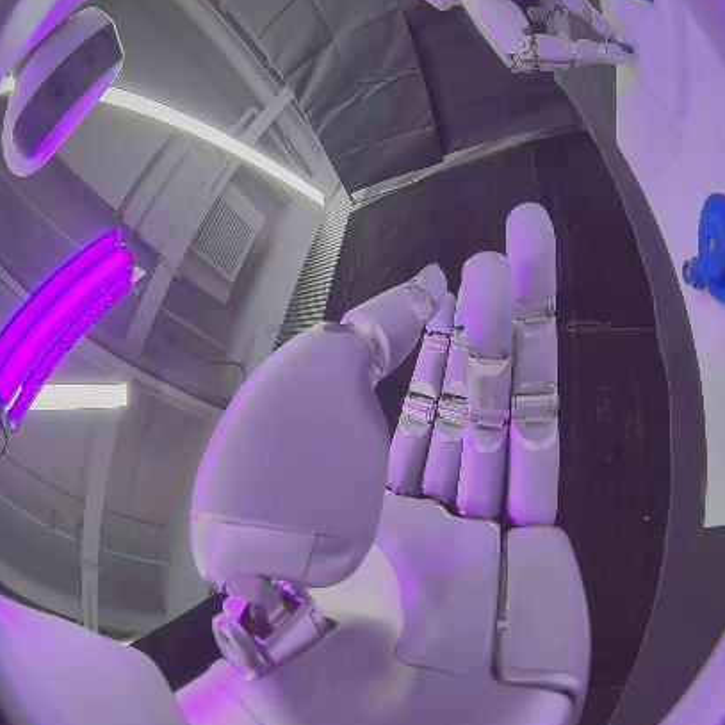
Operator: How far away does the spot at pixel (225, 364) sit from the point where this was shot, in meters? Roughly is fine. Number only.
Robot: 1.67
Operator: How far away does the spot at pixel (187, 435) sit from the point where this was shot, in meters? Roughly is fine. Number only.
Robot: 1.45
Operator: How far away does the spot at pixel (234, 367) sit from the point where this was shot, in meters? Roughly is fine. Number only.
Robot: 1.65
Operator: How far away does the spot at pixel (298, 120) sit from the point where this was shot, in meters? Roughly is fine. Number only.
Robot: 2.04
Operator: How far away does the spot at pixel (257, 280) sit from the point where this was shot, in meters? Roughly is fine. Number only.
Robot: 1.86
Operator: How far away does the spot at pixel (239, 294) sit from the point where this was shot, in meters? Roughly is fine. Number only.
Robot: 1.77
